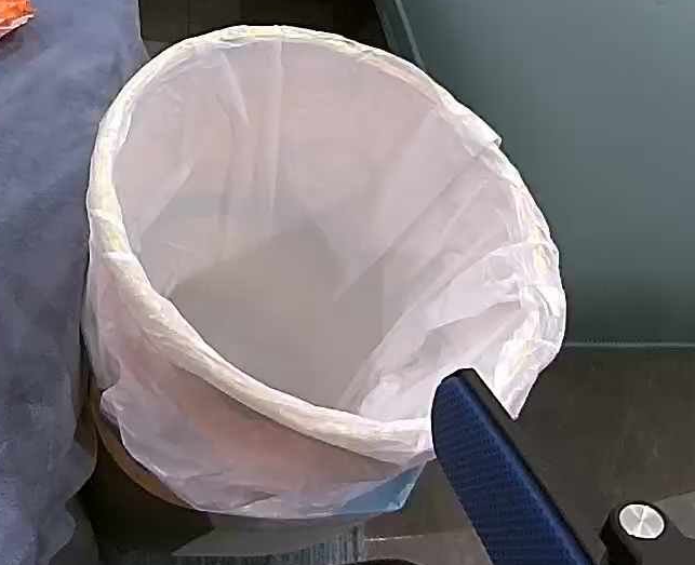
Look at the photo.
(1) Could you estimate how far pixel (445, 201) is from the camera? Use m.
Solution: 0.43 metres.
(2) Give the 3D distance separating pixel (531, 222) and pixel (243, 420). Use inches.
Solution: 8 inches.
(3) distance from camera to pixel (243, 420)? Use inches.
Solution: 11 inches.
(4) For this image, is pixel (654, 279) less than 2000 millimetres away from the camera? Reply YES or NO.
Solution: YES.
